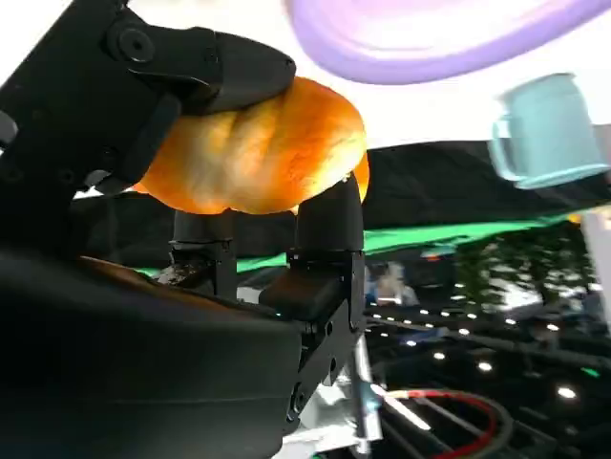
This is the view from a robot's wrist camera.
dist the plate at <431, 39> to pixel <545, 236>?
[a] 6.6 ft [b] 9.7 ft [c] 20.9 ft [d] 14.2 ft

[d]

Any idea how far pixel <398, 376> is from pixel <567, 438>?
[a] 6.8 ft [b] 4.3 ft

[a]

What is the depth separation between the plate at <431, 39> and pixel <545, 236>, the farther of the two?
[a] 16.8 ft [b] 11.8 ft [c] 23.9 ft [d] 8.3 ft

[b]

Range to pixel <528, 249>?
[a] 12.8 ft [b] 19.9 ft

[a]

Depth reading at pixel <440, 341>?
[a] 34.2 ft [b] 17.2 ft

[b]

Please tell me the depth of pixel <398, 376> as seen from the camera.
[a] 17.6 ft [b] 32.2 ft [c] 9.7 ft [d] 5.3 ft

[a]

If you stretched a string from pixel <589, 445> straight to pixel <440, 341>, how long would it be?
[a] 29.2 ft [b] 17.5 ft [c] 10.5 ft [d] 6.3 ft

[d]

